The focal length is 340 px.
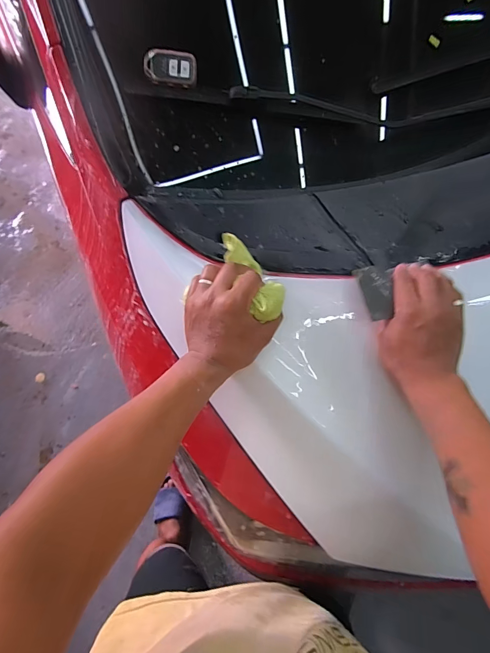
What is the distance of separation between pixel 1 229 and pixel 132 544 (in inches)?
62.84

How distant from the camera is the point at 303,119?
506 millimetres

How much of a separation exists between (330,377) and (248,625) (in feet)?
0.985

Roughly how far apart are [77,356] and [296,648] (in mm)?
1358

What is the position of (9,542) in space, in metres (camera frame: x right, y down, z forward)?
(-0.156, 0.143, 0.224)

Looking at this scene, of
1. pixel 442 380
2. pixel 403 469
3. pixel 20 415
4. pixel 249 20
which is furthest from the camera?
pixel 249 20

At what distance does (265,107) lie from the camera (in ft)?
1.612

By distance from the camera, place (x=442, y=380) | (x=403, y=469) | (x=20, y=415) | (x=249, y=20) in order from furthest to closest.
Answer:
(x=249, y=20)
(x=20, y=415)
(x=403, y=469)
(x=442, y=380)

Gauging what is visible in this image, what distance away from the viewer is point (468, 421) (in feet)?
1.135

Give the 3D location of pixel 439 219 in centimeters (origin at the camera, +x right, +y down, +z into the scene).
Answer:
(27.7, -15.3, 48.1)

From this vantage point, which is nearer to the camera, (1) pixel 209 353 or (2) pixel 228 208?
(1) pixel 209 353

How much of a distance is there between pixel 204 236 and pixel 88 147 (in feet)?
0.644

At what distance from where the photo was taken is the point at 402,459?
1.494ft

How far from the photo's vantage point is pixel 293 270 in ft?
1.505

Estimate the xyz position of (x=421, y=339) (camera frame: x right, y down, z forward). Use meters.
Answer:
(0.200, 0.015, 0.385)

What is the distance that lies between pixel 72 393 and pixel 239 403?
1.211 metres

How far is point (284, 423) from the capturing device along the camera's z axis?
470 millimetres

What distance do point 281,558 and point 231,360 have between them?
0.369 m

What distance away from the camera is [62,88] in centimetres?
45.8

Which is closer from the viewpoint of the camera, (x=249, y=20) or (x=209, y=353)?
(x=209, y=353)

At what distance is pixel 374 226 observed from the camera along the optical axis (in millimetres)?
471

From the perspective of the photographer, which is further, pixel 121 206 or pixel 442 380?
pixel 121 206

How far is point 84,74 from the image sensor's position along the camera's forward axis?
1.580 feet
